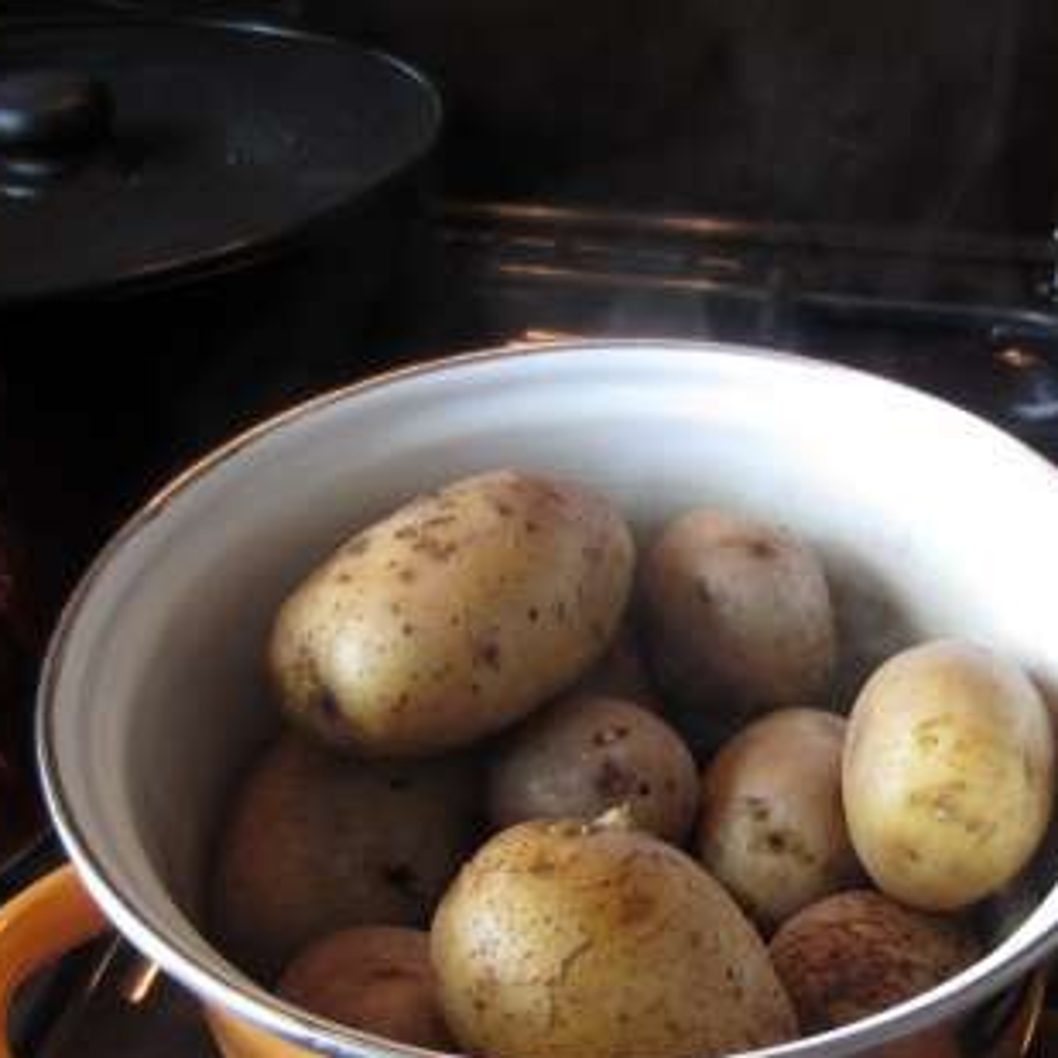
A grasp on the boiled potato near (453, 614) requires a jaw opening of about 0.065 m.
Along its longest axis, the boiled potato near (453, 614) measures 0.106 m.
